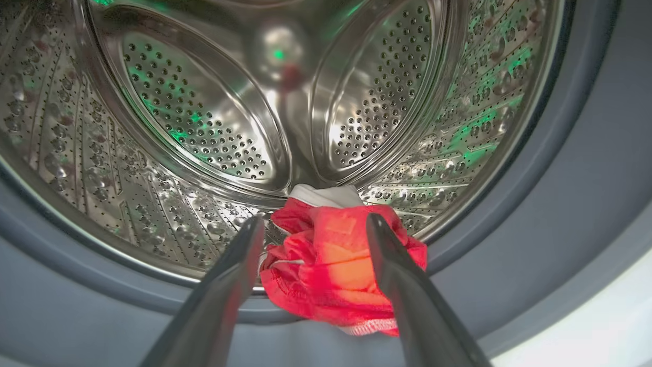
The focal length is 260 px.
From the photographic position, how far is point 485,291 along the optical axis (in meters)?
0.139

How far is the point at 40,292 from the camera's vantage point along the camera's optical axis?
11.6cm

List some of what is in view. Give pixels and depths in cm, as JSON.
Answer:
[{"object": "crumpled red garment", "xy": [327, 267], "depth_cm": 15.8}]

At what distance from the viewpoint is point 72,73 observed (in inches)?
11.41

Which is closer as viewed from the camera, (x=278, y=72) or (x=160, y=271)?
(x=160, y=271)

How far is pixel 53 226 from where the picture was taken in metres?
0.143

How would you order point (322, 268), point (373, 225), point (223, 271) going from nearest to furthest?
point (223, 271), point (373, 225), point (322, 268)

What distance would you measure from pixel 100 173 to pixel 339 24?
0.350 metres

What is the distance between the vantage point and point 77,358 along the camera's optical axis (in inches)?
4.27

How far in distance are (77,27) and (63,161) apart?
0.586 ft

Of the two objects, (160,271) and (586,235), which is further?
(160,271)

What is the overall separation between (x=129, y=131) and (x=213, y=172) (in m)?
0.134

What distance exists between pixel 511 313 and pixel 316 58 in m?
0.360

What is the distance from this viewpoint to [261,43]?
35.5 cm

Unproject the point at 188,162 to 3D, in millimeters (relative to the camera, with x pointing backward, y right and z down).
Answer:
(-434, -233, -35)

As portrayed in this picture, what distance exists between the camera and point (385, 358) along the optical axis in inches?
5.70

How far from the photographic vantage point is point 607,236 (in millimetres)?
100

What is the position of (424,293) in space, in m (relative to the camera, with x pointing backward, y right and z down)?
(-0.066, 0.026, 0.029)
